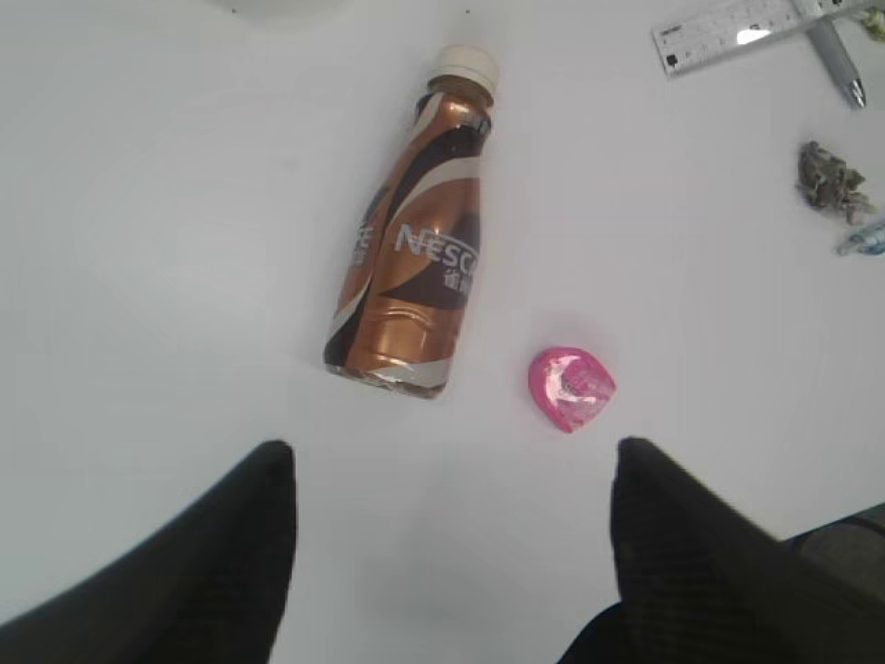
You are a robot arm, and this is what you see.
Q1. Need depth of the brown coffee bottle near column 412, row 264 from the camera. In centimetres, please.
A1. 28.8 centimetres

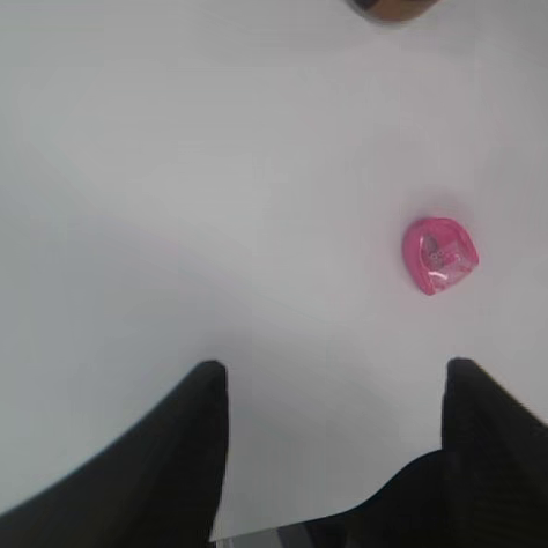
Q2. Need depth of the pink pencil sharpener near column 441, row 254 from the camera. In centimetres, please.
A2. 31.3 centimetres

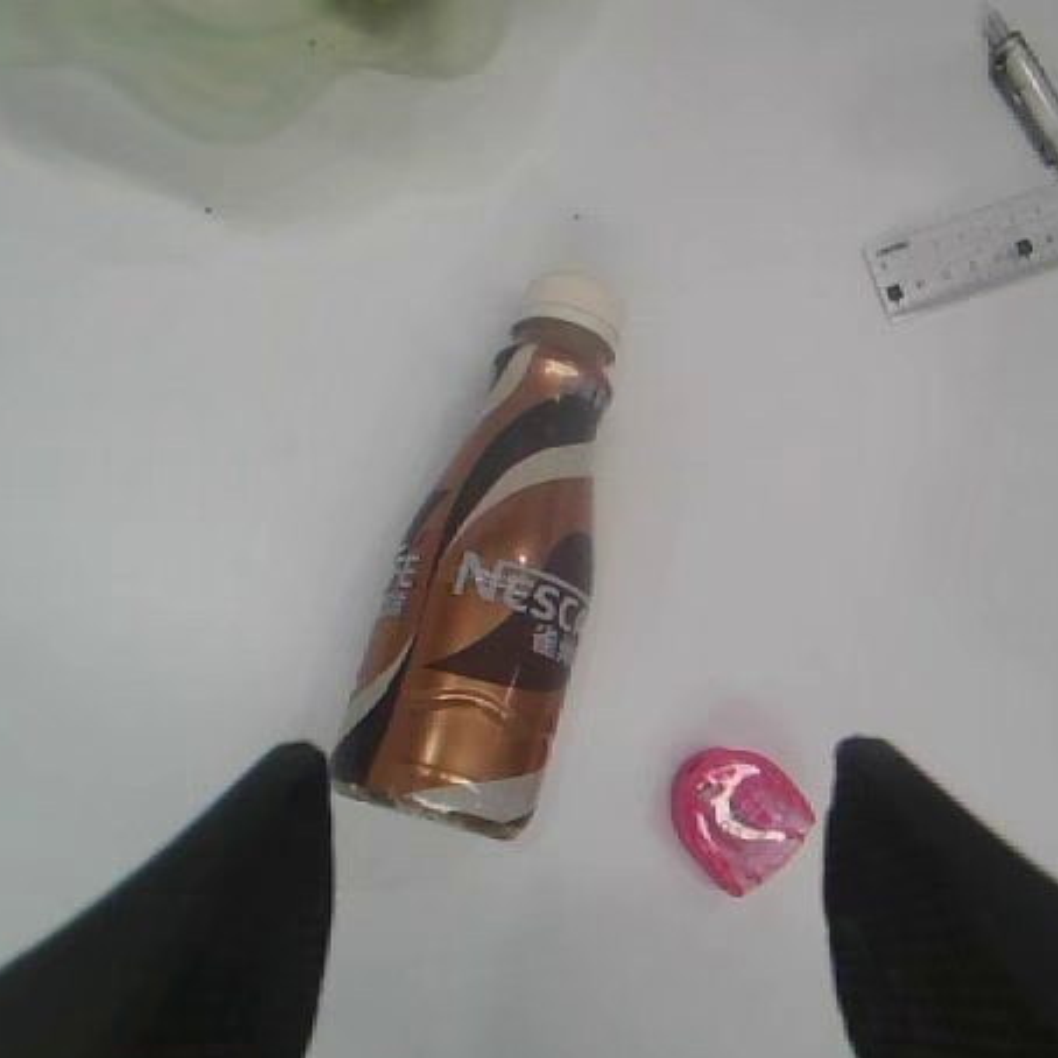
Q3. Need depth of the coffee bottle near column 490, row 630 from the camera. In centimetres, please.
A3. 29.9 centimetres

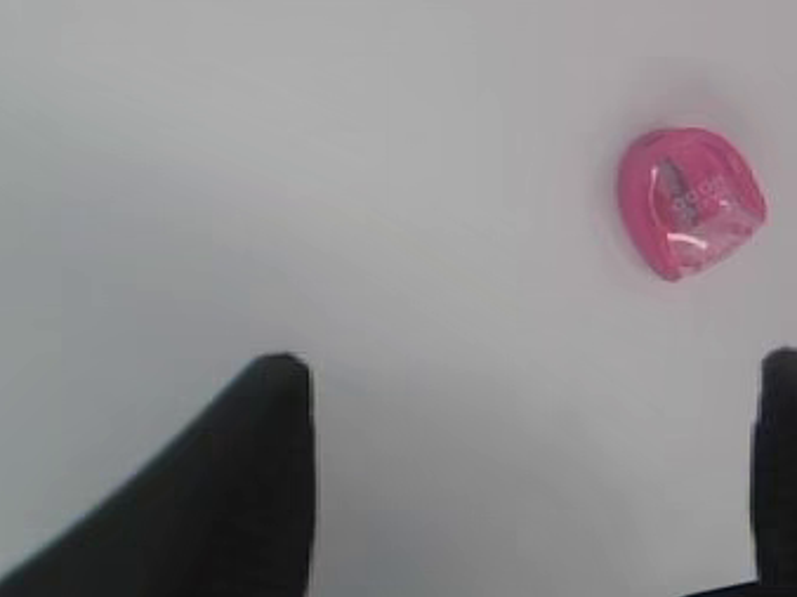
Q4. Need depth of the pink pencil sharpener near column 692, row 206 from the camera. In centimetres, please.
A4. 32.3 centimetres

